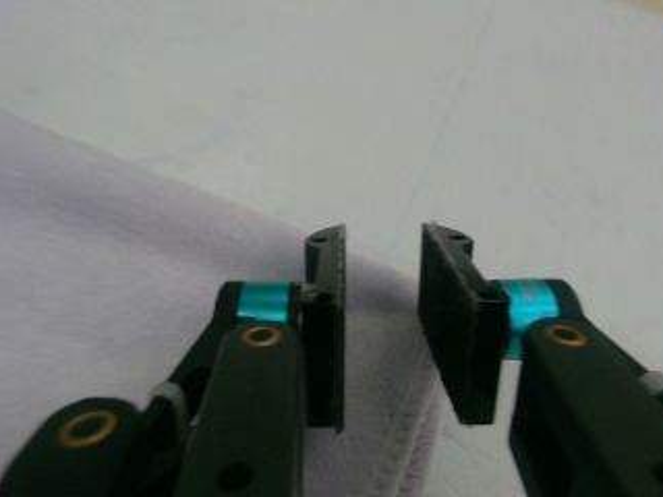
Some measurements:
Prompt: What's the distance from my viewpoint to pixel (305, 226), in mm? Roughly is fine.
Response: about 147 millimetres

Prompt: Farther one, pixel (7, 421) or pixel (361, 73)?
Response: pixel (361, 73)

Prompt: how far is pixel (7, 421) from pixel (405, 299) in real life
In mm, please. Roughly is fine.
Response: about 105 millimetres

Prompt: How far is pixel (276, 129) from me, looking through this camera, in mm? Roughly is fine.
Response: about 167 millimetres

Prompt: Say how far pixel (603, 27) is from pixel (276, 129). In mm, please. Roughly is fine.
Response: about 172 millimetres

